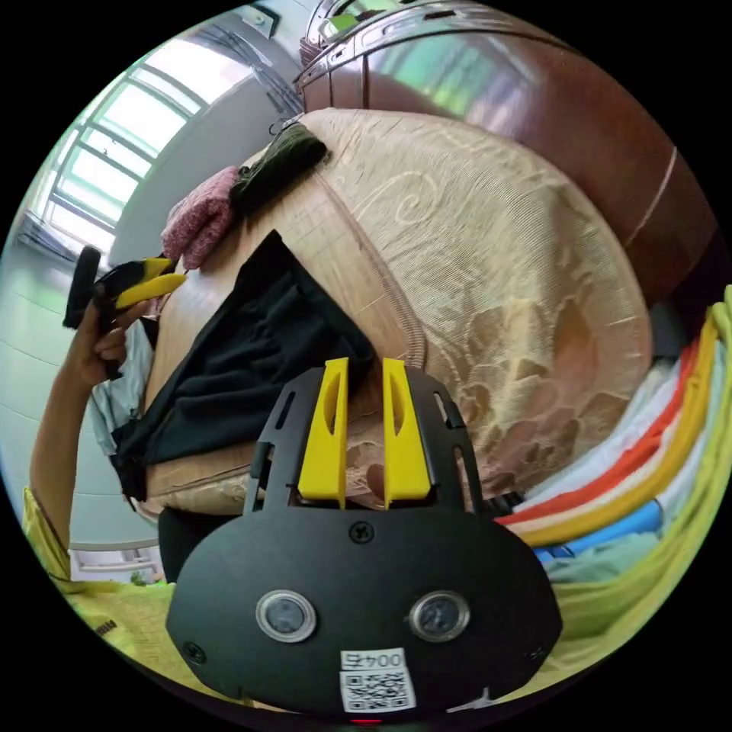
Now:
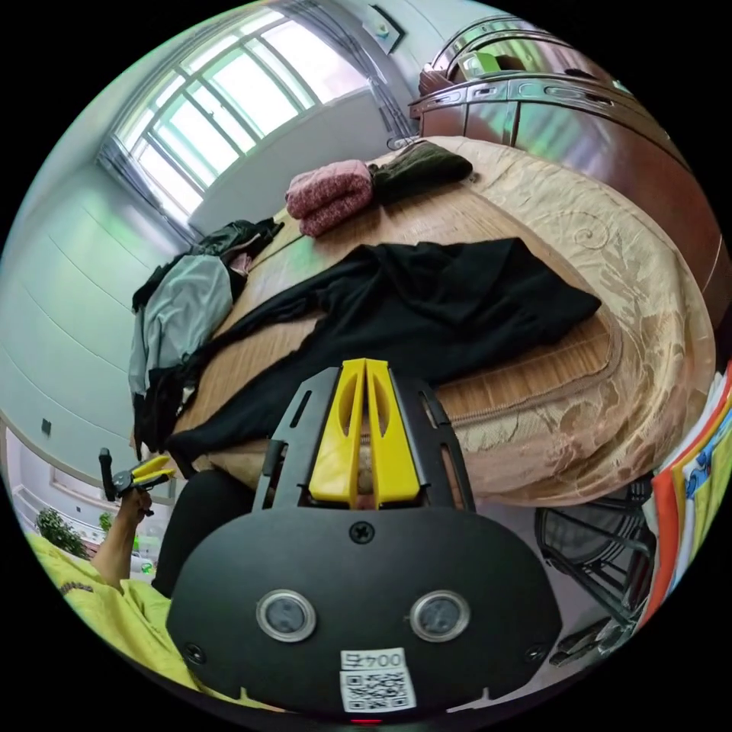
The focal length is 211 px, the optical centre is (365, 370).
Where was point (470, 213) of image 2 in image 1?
[307, 210]
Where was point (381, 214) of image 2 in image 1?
[243, 230]
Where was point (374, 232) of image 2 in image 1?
[236, 254]
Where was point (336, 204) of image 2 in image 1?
[204, 232]
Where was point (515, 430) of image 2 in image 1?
hidden
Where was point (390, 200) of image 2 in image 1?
[251, 210]
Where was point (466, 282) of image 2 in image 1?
[267, 323]
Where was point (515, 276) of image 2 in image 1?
[307, 302]
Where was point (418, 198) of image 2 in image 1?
[274, 200]
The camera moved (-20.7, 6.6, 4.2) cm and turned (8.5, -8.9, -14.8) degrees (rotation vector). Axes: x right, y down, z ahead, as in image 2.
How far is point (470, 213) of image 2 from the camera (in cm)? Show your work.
Same point in image 1: (307, 210)
Lens distortion: too large to triangulate
Depth by eye ≈ 35.0 cm
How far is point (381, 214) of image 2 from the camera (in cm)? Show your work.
Same point in image 1: (243, 230)
Lens distortion: too large to triangulate
Depth by eye ≈ 51.3 cm
